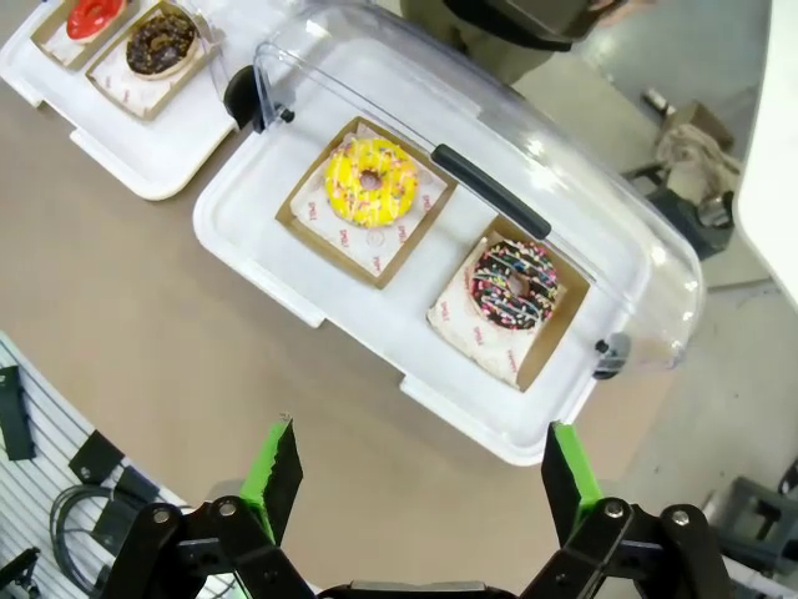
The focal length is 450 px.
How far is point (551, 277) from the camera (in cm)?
44.8
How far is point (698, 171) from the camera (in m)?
1.07
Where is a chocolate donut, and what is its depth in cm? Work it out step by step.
Position in the image: (514, 280)
Endpoints: (514, 242), (514, 328)
Apparent size = 328 - 242 = 86 px
Actual size ≈ 8.8 cm
Depth = focal length × actual size / apparent size = 450 × 8.8 / 86 = 46.0 cm
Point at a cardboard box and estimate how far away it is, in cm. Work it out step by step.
Position in the image: (287, 217)
Endpoints: (315, 161), (419, 240)
Apparent size = √((419 - 315)² + (240 - 161)²) = 131 px
Actual size ≈ 13.4 cm
Depth = focal length × actual size / apparent size = 450 × 13.4 / 131 = 46.0 cm
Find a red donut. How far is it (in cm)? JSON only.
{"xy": [87, 24], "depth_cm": 40.1}
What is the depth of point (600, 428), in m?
0.49
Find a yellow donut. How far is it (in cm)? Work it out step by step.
Position in the image: (372, 175)
Endpoints: (326, 183), (417, 183)
Apparent size = 417 - 326 = 91 px
Actual size ≈ 9.1 cm
Depth = focal length × actual size / apparent size = 450 × 9.1 / 91 = 45.0 cm
